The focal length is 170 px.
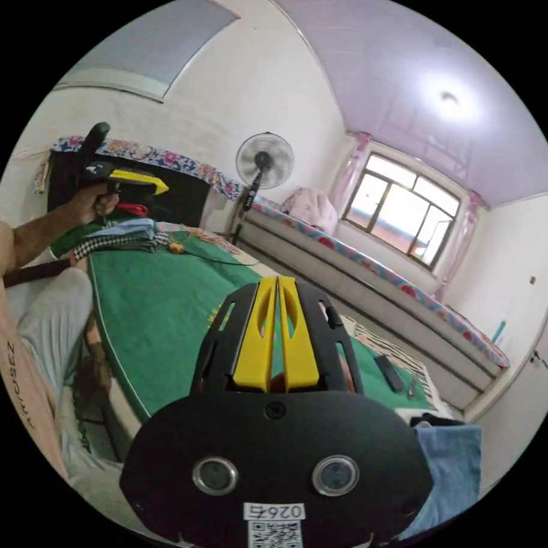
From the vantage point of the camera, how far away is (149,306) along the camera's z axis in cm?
43.8

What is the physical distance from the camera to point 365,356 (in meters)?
0.59

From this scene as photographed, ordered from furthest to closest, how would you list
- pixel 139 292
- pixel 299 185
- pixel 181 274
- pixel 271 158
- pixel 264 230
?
pixel 299 185 > pixel 264 230 > pixel 271 158 > pixel 181 274 > pixel 139 292

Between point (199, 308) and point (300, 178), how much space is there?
285.7 centimetres

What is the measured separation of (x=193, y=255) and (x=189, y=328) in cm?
55.2

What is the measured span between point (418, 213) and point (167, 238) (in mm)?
4243

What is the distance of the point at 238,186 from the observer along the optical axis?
1.69 metres

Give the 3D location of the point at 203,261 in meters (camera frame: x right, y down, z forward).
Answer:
(-0.370, -0.069, 0.855)

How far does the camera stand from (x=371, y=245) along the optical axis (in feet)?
10.28

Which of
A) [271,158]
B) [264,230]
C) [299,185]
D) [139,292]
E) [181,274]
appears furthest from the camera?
[299,185]

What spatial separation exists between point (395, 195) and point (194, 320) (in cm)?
415.6

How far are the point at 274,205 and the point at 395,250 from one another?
2538 millimetres

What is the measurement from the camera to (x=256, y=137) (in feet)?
3.82

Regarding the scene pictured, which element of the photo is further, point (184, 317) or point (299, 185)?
point (299, 185)

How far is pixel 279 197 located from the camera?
256.8 centimetres

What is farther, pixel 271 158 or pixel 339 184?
pixel 339 184

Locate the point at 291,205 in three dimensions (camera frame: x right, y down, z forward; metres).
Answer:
(0.283, -1.110, 2.632)

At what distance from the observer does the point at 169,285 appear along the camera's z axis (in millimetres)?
565

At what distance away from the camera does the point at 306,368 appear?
6.2 cm

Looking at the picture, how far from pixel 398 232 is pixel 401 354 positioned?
323.6 centimetres

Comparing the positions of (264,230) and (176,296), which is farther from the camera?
(264,230)

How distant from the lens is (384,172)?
2.90 meters

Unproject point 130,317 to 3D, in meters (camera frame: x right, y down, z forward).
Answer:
(-0.407, 0.116, 0.368)
